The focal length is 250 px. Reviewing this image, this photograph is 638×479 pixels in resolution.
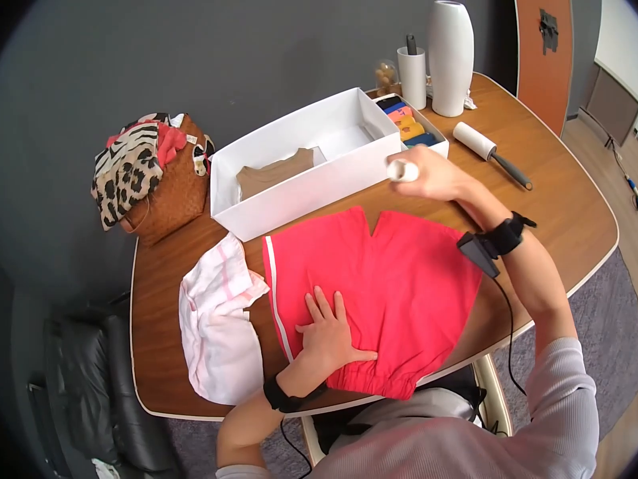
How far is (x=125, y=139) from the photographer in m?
0.417

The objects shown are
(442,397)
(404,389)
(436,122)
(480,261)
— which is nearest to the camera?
(480,261)

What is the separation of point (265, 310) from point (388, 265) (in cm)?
23.4

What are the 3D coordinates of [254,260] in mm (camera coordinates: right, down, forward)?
(-130, 43, 484)

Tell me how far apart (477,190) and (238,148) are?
510mm

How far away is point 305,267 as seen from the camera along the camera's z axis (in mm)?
436

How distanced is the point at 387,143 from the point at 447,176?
0.184m

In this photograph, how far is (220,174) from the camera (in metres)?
0.510

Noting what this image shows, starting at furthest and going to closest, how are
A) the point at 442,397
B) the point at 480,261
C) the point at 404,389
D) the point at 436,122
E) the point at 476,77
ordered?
the point at 476,77
the point at 436,122
the point at 442,397
the point at 404,389
the point at 480,261

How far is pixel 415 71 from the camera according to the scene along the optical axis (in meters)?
0.446

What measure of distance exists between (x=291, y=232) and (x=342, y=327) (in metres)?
0.212

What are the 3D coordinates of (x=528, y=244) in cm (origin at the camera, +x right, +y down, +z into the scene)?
(23.5, 0.7, 20.2)

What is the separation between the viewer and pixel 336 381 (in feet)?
1.080

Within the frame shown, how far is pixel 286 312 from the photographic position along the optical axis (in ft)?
1.342

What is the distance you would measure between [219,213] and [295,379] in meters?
0.312

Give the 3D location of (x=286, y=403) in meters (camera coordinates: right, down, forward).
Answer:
(-0.045, 0.215, 0.269)

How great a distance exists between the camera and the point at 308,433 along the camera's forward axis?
18.58 inches

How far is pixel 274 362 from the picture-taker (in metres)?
0.380

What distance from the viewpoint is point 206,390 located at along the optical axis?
37.2cm

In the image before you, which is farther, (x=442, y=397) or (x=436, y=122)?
(x=436, y=122)

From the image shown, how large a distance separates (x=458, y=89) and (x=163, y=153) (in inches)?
27.80

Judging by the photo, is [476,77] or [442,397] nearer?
[442,397]
